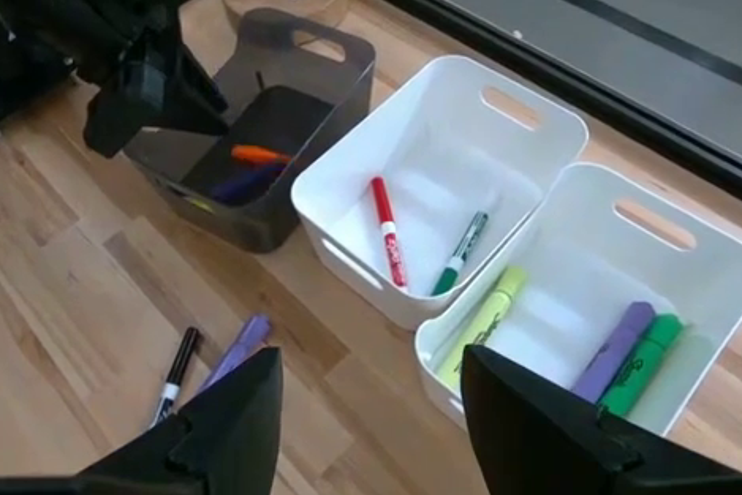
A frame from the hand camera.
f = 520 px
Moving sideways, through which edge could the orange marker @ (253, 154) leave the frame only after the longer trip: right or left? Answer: right
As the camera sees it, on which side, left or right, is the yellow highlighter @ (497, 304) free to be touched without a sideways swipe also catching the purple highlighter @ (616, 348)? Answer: left
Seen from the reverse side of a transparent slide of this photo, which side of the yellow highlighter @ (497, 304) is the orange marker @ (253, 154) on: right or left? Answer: right
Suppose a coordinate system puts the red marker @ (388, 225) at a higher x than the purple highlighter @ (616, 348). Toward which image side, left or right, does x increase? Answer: left
